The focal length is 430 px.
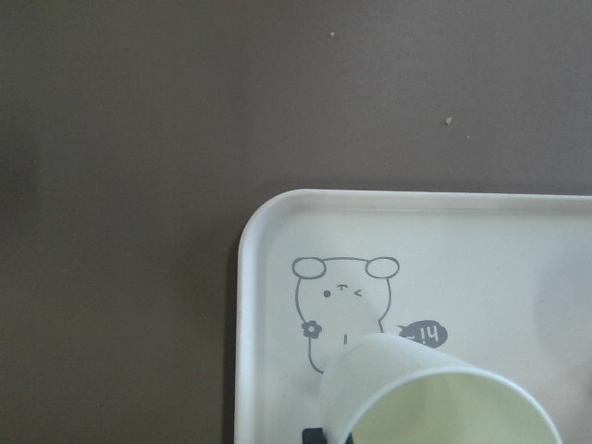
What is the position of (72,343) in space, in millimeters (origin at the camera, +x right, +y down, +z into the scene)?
(-114, 61, 219)

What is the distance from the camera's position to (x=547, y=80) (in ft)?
0.858

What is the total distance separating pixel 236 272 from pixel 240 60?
11.6cm

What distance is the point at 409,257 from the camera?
0.244m

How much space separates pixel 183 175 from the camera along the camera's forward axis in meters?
0.229

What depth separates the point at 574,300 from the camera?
25.7 centimetres

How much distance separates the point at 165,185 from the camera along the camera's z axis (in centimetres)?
22.8

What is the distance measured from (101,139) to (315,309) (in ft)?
0.476

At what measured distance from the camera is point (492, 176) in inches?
10.01

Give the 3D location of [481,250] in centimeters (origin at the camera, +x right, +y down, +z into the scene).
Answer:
(10.8, 1.5, 25.1)

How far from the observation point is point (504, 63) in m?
0.258

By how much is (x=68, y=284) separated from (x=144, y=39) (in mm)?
134

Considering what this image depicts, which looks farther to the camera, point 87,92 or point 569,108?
point 569,108

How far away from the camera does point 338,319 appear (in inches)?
9.34

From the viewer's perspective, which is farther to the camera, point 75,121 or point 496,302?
point 496,302

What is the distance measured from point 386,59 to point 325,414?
0.195 m

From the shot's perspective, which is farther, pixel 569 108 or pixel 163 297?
pixel 569 108

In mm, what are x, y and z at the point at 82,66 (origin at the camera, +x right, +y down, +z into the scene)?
(-112, -83, 224)

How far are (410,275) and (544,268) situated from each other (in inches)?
3.30

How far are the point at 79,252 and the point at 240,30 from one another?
0.479 ft

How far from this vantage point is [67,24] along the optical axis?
224mm
